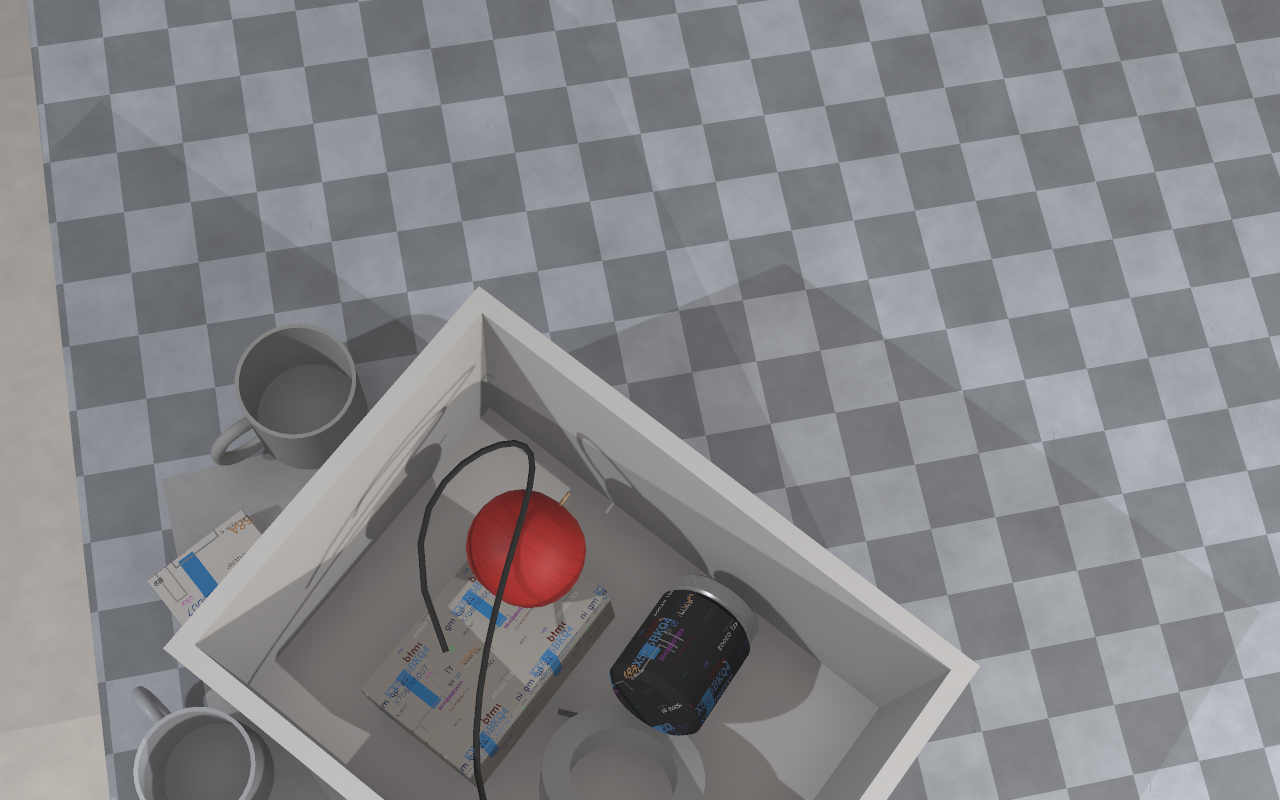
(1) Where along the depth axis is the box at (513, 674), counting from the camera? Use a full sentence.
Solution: Judging by eye, the box at (513, 674) is 1.13m from the camera.
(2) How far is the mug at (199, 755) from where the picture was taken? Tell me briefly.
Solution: The camera is separated from the mug at (199, 755) by 1.18m.
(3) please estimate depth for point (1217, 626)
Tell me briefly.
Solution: The distance between the lens and point (1217, 626) is 1.26m.
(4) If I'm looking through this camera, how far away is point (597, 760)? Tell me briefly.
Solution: Judging by eye, point (597, 760) is 1.19m from the camera.
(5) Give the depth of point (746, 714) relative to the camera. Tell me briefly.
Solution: Point (746, 714) appears at a camera distance of 1.21m.
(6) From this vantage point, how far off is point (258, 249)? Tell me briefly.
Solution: The distance from the camera to point (258, 249) is 1.29m.
